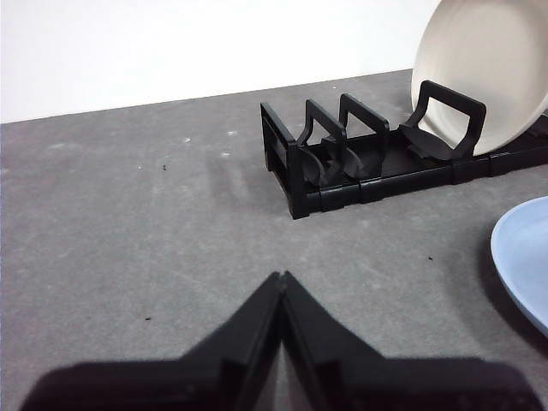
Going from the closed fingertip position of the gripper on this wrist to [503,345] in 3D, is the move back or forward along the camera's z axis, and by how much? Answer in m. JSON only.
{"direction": "forward", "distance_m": 0.119}

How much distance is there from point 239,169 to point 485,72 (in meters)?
0.289

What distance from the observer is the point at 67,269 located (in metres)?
0.332

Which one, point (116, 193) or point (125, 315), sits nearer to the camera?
point (125, 315)

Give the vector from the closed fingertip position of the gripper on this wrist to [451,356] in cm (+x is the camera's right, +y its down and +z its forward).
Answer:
(10.3, 6.2, 11.5)

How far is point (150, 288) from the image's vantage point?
30.5 centimetres

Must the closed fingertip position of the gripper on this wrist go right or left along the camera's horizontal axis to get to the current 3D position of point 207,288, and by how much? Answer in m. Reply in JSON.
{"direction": "left", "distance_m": 0.057}

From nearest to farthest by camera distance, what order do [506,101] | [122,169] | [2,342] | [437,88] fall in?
[2,342] → [506,101] → [437,88] → [122,169]

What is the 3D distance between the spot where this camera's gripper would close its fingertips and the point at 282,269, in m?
0.192

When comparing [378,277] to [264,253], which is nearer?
[378,277]

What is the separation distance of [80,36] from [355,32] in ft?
1.569

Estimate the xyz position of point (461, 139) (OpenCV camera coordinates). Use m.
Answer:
(0.201, -0.074, 0.435)

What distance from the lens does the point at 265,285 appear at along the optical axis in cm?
11.7

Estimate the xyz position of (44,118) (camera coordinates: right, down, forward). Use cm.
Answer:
(-41.4, -15.3, 68.5)

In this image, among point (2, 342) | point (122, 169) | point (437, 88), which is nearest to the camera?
point (2, 342)

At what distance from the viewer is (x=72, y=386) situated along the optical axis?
0.174 ft

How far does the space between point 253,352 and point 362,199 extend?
316mm

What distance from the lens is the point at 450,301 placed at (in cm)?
27.4

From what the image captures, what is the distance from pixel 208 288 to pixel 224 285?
13 millimetres

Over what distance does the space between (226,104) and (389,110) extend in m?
0.273

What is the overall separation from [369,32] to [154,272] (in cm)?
62.0

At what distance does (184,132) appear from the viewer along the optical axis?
1.914ft

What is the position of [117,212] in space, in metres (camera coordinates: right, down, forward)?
(-0.168, 0.007, 0.404)

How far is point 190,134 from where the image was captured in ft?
1.886

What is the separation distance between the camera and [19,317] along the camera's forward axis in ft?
0.952

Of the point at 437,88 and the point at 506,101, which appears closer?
the point at 506,101

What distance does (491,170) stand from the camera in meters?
0.401
